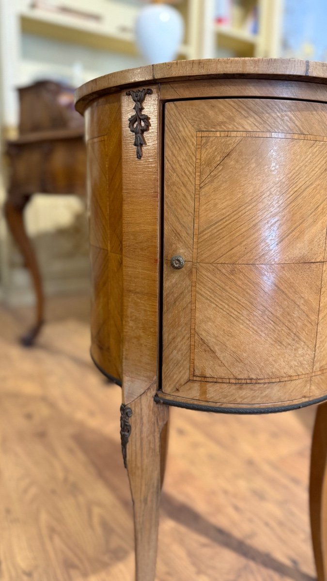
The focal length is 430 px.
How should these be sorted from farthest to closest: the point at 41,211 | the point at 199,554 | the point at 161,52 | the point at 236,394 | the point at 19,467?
1. the point at 41,211
2. the point at 161,52
3. the point at 19,467
4. the point at 199,554
5. the point at 236,394

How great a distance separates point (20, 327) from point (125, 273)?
180cm

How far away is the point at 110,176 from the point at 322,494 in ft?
2.28

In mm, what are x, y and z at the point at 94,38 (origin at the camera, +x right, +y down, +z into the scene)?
(-424, -1553, 2670)

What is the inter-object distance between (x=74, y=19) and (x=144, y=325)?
2509mm

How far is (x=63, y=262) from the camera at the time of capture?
2824 millimetres

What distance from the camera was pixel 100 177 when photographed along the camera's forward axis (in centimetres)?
67

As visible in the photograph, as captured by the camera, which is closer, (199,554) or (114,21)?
(199,554)

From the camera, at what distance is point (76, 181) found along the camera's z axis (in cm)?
168

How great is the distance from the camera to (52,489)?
110 centimetres

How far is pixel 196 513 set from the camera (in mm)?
1037

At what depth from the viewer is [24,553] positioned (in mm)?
905

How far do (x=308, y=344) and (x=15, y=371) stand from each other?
4.74 ft

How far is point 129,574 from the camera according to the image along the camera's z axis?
870 mm

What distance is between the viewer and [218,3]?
295cm

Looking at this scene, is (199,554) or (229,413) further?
(199,554)

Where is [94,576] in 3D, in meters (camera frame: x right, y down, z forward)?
(-0.14, 0.57, 0.86)

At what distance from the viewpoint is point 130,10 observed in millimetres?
2889

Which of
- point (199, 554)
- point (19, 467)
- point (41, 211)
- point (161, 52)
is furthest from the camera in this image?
point (41, 211)

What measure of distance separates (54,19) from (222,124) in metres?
2.40

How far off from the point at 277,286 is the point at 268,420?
3.30ft

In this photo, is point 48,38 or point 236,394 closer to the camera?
point 236,394

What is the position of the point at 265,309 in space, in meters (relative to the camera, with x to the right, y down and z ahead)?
(0.14, 0.03, 0.58)
